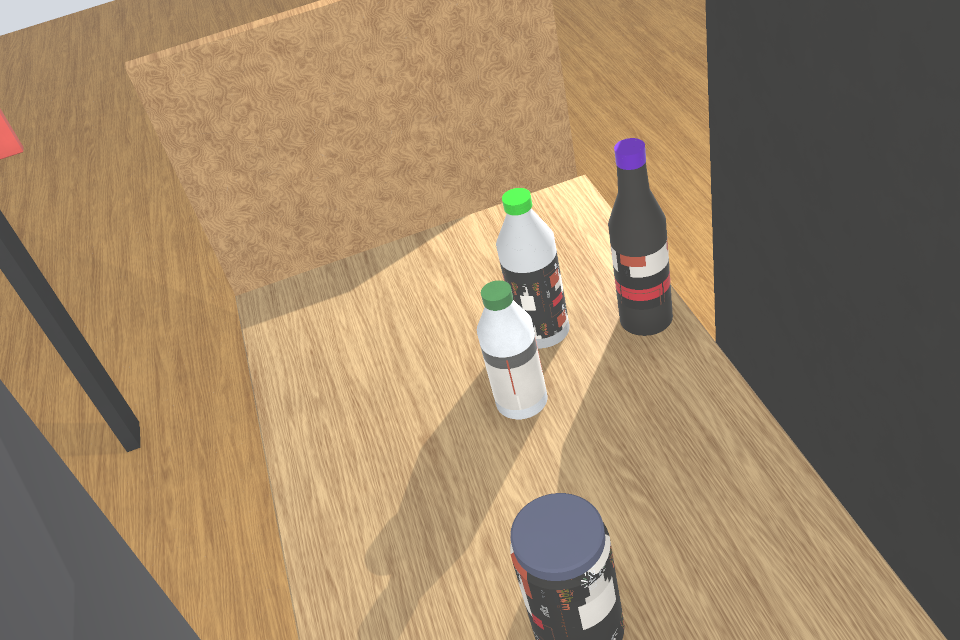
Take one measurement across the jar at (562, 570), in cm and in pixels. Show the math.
Actual size ≈ 7.3 cm
Endpoints: (517, 578), (613, 562)
Apparent size = √((613 - 517)² + (578 - 562)²) = 97 px
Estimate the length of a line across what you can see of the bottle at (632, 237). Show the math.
Actual size ≈ 5.7 cm
Endpoints: (610, 240), (666, 233)
Apparent size = √((666 - 610)² + (240 - 233)²) = 56 px
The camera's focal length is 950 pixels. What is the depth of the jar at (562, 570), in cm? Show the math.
Distance from the camera = focal length · actual size / apparent size = 950 · 7.3 / 97 = 71.5 cm
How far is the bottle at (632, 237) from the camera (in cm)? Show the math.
Distance from the camera = focal length · actual size / apparent size = 950 · 5.7 / 56 = 96.7 cm
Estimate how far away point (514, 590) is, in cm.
85.7
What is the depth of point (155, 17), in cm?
454.8
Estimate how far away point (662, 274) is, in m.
1.009
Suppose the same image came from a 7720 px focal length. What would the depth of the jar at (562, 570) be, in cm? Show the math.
Distance from the camera = focal length · actual size / apparent size = 7720 · 7.3 / 97 = 581.0 cm
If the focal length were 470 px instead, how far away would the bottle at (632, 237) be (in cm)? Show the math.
Distance from the camera = focal length · actual size / apparent size = 470 · 5.7 / 56 = 47.8 cm
